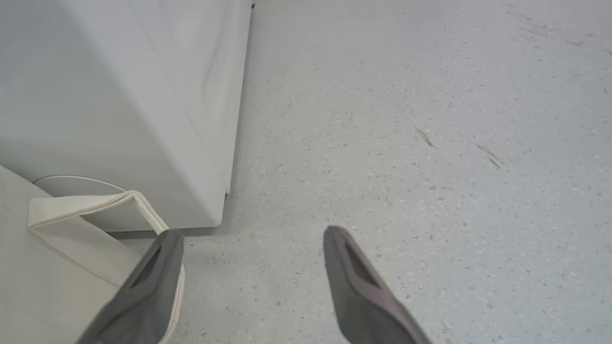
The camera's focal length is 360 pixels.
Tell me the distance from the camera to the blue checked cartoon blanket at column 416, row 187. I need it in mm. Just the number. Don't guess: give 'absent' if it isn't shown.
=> absent
Along the viewing direction, how far away is point column 0, row 125 in mm? Just the number.
=> 217
how far is point column 121, row 229 from point column 237, row 313 in real life
I need it in mm. Just the number.
=> 145
How far away does the big white boxy washing machine at column 80, row 59 sit from the point where this was shot in mm? Just the number. Don't guess: give 'absent' if it isn't shown.
=> 178
Locate a pale speckled floor with one point. Don't guess: give 'absent' if it isn't shown.
=> column 480, row 109
